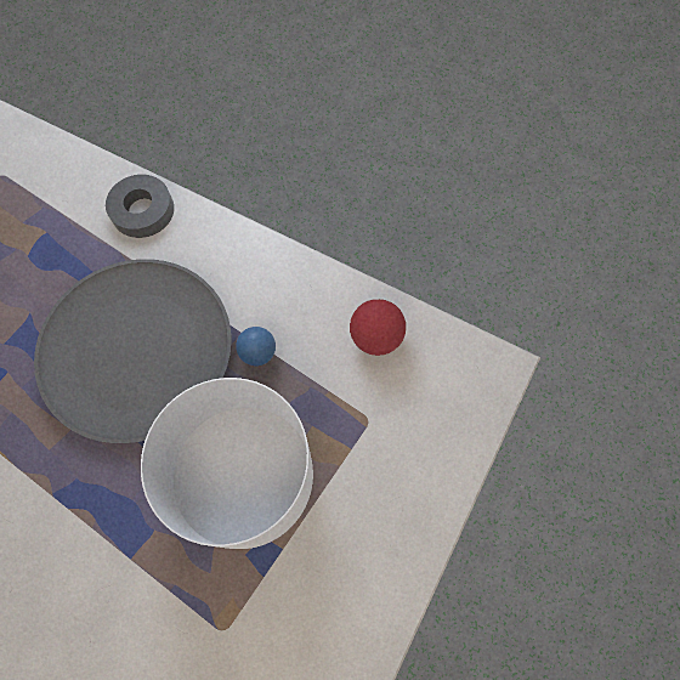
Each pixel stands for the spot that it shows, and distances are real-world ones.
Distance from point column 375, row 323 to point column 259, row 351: 11.7cm
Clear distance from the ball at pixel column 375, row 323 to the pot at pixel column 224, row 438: 9.8cm
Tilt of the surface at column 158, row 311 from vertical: 90 deg
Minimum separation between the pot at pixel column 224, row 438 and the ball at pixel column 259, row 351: 3.9cm
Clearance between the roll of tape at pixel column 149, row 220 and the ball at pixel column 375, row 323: 24.3cm
